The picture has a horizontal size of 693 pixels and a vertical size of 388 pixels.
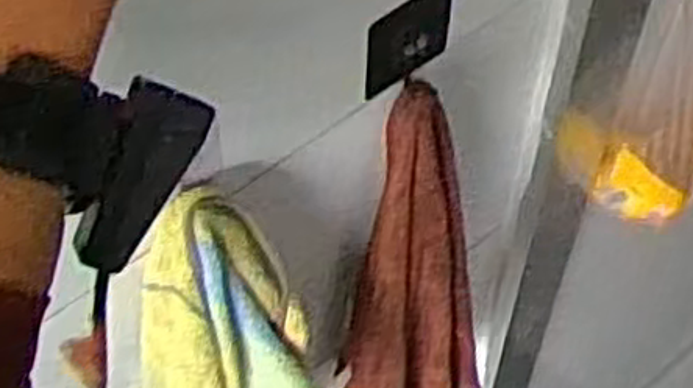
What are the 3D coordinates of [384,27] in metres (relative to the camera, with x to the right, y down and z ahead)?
(0.022, -0.096, 0.669)

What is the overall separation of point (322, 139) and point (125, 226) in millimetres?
293

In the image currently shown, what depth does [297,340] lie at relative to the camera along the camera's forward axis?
0.724 m

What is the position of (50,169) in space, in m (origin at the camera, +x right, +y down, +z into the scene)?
(-0.099, -0.008, 0.385)

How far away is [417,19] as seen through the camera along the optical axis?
68.5 cm

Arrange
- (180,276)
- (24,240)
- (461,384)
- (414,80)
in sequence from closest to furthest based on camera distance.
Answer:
1. (24,240)
2. (180,276)
3. (414,80)
4. (461,384)

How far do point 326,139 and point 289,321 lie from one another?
115mm

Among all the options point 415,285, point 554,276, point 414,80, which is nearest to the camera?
point 414,80

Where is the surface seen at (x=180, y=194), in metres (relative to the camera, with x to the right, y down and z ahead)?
(-0.091, 0.000, 0.629)

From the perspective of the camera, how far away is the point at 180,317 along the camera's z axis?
0.674 m

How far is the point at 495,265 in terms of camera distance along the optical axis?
106.3cm

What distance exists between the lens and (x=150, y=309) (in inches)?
26.39

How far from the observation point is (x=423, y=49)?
0.711 metres

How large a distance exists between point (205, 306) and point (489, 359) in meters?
0.613

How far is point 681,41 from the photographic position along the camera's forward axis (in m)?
0.909

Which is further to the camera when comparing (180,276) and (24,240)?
(180,276)

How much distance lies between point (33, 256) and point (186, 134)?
0.239 feet

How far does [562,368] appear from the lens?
68.49 inches

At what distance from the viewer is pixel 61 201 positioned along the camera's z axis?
0.397 meters

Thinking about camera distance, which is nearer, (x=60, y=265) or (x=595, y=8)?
(x=60, y=265)

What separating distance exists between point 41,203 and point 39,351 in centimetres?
5.7

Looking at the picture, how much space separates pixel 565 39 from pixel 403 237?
0.183 meters

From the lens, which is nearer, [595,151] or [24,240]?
[24,240]
